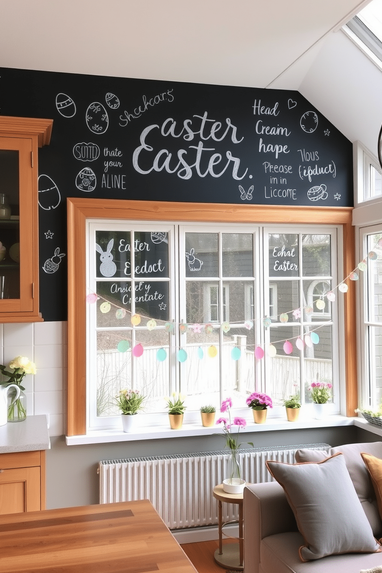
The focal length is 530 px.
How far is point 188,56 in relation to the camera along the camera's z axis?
3182mm

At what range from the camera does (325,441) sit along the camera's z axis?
148 inches

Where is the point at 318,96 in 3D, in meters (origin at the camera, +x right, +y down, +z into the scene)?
(0.87, -1.29, 3.63)

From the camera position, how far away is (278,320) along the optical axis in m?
3.76

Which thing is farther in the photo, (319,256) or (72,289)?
(319,256)

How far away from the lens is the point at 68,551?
3.81 ft

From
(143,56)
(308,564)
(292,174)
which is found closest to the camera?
(308,564)

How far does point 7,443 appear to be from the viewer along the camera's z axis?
8.34 ft

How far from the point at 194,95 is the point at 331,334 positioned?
1929mm

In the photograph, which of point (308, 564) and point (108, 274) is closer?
point (308, 564)

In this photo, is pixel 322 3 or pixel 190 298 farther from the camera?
pixel 190 298

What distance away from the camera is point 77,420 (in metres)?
3.25

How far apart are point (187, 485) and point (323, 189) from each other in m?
2.22

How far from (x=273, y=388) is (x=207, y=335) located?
0.63 m

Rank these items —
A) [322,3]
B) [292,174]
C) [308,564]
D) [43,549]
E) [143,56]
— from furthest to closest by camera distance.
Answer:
[292,174]
[143,56]
[322,3]
[308,564]
[43,549]

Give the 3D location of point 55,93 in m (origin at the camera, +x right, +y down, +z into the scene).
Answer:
(-0.84, -1.19, 3.29)

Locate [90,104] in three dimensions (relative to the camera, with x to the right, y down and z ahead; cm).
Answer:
(-63, -114, 335)

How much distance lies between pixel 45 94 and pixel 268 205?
5.22 ft

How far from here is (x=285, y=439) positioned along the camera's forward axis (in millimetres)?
3679

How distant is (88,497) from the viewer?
10.7 ft

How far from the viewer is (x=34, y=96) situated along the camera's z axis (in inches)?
128

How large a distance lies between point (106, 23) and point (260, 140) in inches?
52.4

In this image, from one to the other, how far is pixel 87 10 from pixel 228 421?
2514 millimetres
